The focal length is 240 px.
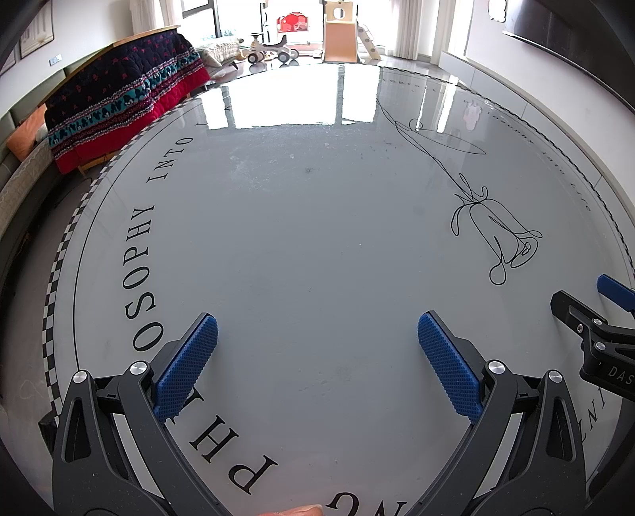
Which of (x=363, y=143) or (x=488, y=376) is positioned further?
(x=363, y=143)

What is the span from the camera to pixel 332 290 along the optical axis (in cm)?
12.4

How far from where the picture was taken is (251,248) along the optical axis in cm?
14.1

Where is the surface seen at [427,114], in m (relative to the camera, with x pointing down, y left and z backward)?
(-0.183, -0.141, -0.260)

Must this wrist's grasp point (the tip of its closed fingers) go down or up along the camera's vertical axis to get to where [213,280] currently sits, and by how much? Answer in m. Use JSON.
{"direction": "up", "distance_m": 0.020}

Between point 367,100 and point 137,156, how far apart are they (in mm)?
311

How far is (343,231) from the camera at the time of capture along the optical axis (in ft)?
0.481

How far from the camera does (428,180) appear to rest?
17.6cm

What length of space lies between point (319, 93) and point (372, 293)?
303mm

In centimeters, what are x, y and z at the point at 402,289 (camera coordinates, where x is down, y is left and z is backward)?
(1.8, -4.4, -12.3)

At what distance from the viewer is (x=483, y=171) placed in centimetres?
19.0

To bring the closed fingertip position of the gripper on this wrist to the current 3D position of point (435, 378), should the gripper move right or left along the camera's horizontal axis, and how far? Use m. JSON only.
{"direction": "right", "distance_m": 0.055}

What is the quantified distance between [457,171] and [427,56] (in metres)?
3.783

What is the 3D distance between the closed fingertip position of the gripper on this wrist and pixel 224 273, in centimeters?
5.8

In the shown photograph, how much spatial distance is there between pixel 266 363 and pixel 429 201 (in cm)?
14.9

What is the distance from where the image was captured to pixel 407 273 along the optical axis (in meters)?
0.128

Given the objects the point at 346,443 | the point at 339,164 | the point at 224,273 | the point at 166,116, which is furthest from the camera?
the point at 166,116

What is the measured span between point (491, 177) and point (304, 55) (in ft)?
10.012

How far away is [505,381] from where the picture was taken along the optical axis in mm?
52

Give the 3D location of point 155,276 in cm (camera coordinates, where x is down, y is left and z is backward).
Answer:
(1.4, 10.3, -13.0)

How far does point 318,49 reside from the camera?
84.55 inches

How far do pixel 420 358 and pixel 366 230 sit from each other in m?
0.080

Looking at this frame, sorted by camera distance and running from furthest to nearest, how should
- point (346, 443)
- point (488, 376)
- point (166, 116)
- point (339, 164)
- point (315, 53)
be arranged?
point (315, 53)
point (166, 116)
point (339, 164)
point (346, 443)
point (488, 376)

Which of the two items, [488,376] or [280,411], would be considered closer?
[488,376]

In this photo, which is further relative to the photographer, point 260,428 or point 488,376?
point 260,428

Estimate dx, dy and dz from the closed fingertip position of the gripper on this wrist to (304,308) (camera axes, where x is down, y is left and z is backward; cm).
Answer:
(-0.8, 0.7, 1.2)

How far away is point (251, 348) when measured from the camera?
0.350 feet
